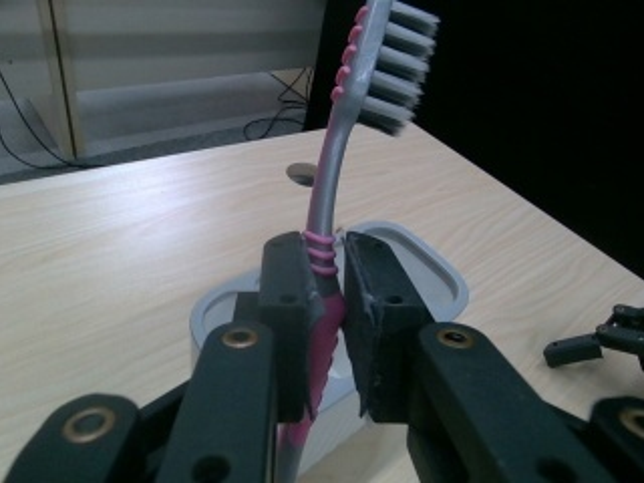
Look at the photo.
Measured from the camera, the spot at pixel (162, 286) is 33.9 centimeters away.
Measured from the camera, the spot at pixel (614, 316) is 36.8 centimeters away.
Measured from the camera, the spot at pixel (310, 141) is 56.6 centimeters away.
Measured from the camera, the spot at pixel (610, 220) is 96.6 centimeters away.
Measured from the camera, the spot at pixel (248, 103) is 199.3 centimeters away.
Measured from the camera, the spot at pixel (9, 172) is 130.9 centimeters away.
